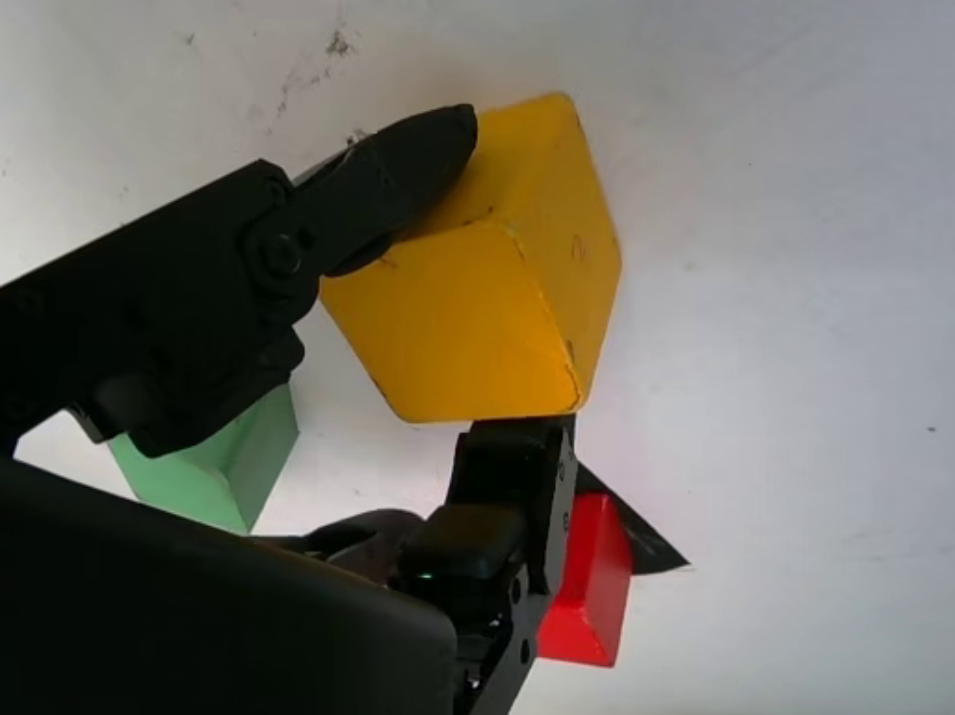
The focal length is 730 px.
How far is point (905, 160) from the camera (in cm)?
13.9
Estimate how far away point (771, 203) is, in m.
0.154
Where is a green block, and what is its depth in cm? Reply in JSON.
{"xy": [218, 481], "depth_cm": 23.6}
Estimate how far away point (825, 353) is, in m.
0.181
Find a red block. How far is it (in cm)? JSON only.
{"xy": [582, 626], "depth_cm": 23.8}
